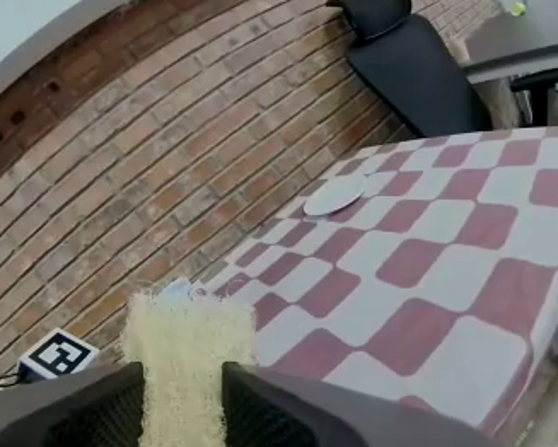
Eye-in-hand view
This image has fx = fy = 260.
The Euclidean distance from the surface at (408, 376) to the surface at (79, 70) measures 84 cm.
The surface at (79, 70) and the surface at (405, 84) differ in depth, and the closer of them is the surface at (79, 70).
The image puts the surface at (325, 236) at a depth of 52 cm.
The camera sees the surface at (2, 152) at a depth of 39 cm.
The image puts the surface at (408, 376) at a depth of 23 cm.
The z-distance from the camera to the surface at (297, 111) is 76 cm.
